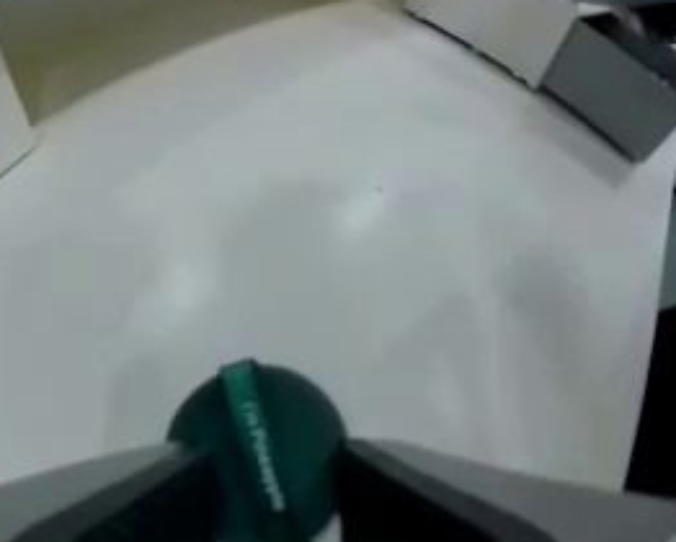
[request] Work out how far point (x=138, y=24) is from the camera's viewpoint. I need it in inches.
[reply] 8.4
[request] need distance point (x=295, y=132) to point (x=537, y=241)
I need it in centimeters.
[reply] 13.4
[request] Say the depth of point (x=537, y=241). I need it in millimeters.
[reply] 191
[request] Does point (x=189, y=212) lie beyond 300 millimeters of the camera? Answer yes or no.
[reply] No
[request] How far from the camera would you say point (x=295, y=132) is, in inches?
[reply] 7.5
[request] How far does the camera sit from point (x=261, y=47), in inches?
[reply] 9.0
